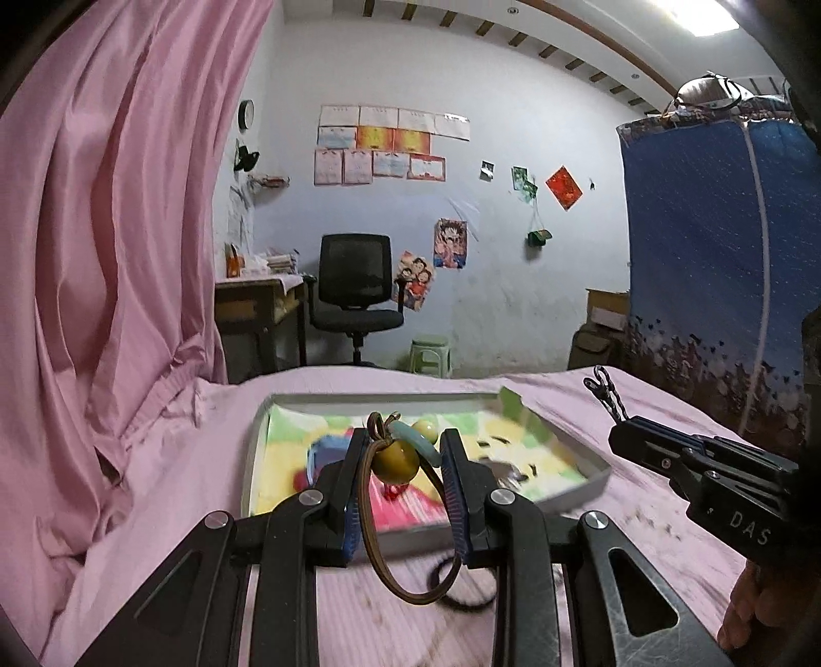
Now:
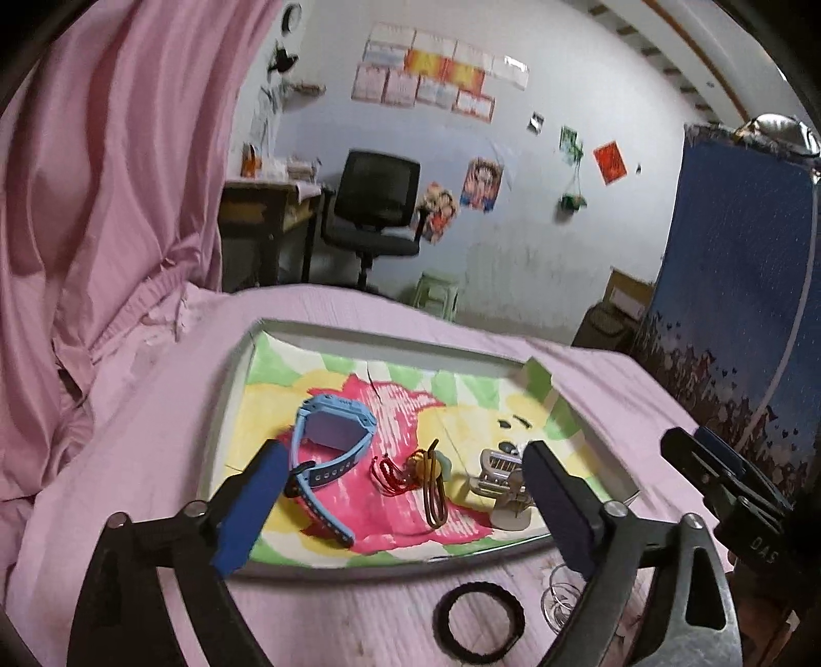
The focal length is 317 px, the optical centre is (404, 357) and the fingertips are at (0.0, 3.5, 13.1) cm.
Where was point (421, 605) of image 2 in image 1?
[417, 574]
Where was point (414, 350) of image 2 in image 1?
[401, 401]
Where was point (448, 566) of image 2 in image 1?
[433, 541]
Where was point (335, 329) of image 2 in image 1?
[332, 394]
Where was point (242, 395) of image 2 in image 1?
[264, 452]
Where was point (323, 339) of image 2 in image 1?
[323, 404]
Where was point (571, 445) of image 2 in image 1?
[548, 448]
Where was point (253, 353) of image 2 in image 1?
[268, 420]
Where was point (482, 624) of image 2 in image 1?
[470, 584]
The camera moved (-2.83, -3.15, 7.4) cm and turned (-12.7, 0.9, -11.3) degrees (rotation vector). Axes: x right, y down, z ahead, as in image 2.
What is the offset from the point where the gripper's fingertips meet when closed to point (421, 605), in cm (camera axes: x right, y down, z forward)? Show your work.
Same point in image 1: (417, 574)
Lens distortion: too large to triangulate
Depth ≈ 13.2 cm
Right of the camera ≈ 0.9 cm
Down from the camera ≈ 13.3 cm
Offset = (right, down, depth) - fingertips = (0.9, 13.3, 13.2) - (0.0, 3.5, 13.1) = (0.9, 9.8, 0.1) cm
Between the fingers? no
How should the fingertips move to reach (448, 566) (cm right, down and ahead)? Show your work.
Same point in image 1: (433, 541)
Lens distortion: too large to triangulate
Depth ≈ 14.7 cm
Right of the camera ≈ 2.4 cm
Down from the camera ≈ 11.5 cm
Offset = (right, down, depth) - fingertips = (2.4, 11.5, 14.7) - (0.0, 3.5, 13.1) = (2.4, 8.0, 1.6) cm
Between the fingers? no
